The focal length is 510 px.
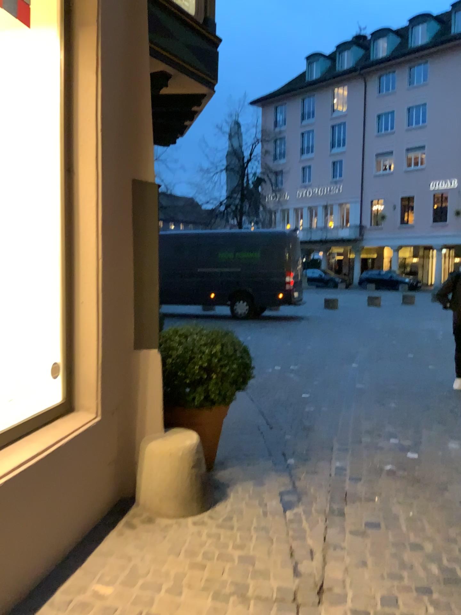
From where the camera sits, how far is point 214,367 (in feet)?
11.1

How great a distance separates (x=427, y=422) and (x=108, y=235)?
135 inches

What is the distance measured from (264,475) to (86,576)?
156cm

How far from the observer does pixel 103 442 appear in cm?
277

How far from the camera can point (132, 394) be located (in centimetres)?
300

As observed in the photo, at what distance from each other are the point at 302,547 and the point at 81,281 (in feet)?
5.75

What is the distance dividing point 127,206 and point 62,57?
2.62 feet

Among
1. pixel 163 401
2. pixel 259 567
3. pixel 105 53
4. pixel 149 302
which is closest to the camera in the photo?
pixel 259 567

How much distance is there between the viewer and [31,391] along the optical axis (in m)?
2.66

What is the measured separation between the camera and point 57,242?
2.59 m

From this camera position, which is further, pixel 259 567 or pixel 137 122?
pixel 137 122

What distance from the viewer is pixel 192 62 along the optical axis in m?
4.39

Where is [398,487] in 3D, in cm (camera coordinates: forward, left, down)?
(332, -109, 121)

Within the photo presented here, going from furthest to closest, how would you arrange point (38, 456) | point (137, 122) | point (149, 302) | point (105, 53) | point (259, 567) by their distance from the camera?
point (149, 302) > point (137, 122) > point (105, 53) > point (259, 567) > point (38, 456)

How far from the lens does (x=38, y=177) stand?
2.60 meters

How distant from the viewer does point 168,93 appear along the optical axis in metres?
4.55

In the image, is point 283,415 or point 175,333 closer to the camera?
point 175,333

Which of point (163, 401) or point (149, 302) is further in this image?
point (163, 401)

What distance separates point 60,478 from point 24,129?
1717 mm

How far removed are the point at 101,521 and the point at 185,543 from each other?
500mm

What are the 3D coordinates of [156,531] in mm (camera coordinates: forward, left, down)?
(2668, 382, 1197)

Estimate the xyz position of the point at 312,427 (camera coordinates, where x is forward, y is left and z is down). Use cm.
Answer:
(456, -74, 113)

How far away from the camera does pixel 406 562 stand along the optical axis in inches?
96.0
